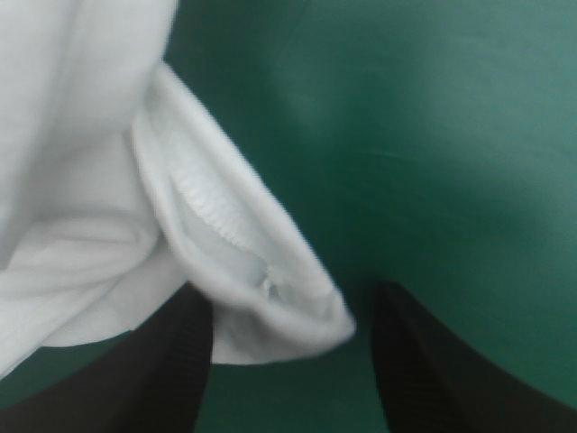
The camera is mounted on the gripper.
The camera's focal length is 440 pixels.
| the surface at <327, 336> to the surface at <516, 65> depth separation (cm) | 2.8 |
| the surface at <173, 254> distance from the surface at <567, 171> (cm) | 10.4 |
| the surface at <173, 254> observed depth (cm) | 12.8 |
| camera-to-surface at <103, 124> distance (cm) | 11.7 |
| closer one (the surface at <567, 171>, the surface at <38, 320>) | surface at <567, 171> |
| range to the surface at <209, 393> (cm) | 15.0 |
